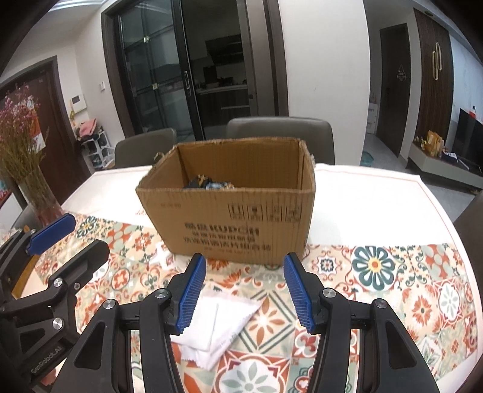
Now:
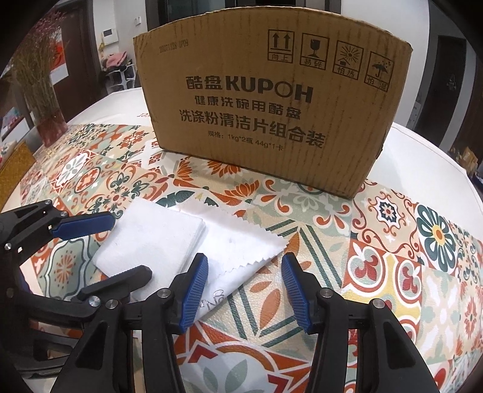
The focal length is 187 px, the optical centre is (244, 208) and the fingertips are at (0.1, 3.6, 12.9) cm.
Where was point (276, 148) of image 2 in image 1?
[246, 253]
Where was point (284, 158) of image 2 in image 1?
[252, 256]
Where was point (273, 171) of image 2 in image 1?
[248, 261]
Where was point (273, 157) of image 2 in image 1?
[245, 256]
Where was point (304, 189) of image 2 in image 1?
[268, 268]
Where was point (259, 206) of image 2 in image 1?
[244, 286]
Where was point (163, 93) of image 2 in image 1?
[169, 228]
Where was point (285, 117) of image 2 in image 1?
[247, 241]
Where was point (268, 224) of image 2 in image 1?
[251, 295]
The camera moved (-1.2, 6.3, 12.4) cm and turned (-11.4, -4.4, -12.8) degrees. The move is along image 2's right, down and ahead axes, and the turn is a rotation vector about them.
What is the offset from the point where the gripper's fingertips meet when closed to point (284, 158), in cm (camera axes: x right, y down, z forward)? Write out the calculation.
Same point in image 1: (252, 256)
Lens distortion: too large to triangulate
Estimated depth: about 15.3 cm
Right of the camera: about 3.4 cm
Down from the camera: about -4.2 cm
From the fingertips = (right, down, depth) - fingertips = (3.4, -4.2, 15.3) - (0.1, 3.6, 12.9) = (3.3, -7.8, 2.4) cm
Between the fingers? no
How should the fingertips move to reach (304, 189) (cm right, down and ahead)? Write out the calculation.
Same point in image 1: (268, 268)
Lens distortion: too large to triangulate
Estimated depth: about 16.6 cm
Right of the camera: about 5.5 cm
Down from the camera: about -1.7 cm
From the fingertips = (right, down, depth) - fingertips = (5.5, -1.7, 16.6) - (0.1, 3.6, 12.9) = (5.4, -5.3, 3.7) cm
Between the fingers? no
